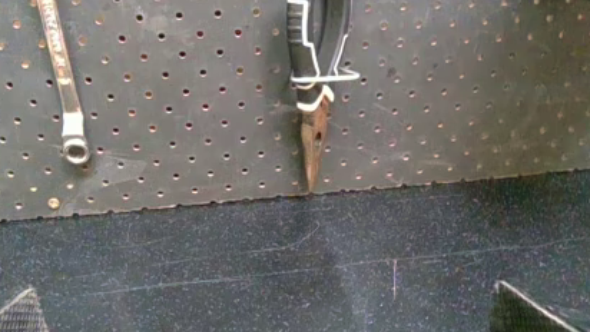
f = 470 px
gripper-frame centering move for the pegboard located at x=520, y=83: right: 18.9 cm, down: 4.7 cm
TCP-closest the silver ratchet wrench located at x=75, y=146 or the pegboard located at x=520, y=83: the silver ratchet wrench
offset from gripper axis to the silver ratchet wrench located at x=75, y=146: left: 14.2 cm, down: 7.6 cm
